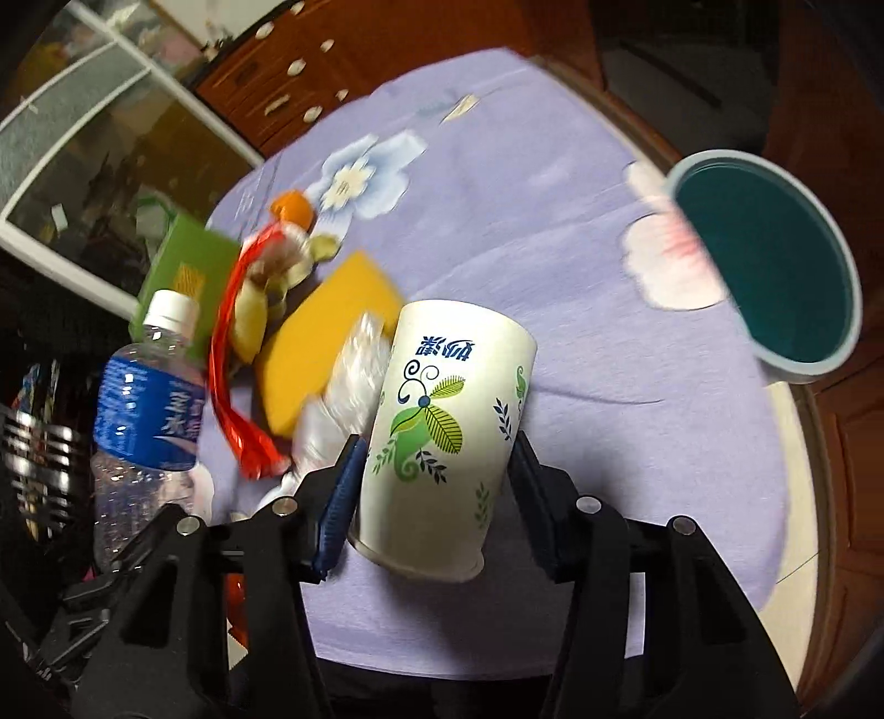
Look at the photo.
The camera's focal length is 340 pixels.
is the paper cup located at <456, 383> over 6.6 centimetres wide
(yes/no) no
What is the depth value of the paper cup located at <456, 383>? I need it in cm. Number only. 9.8
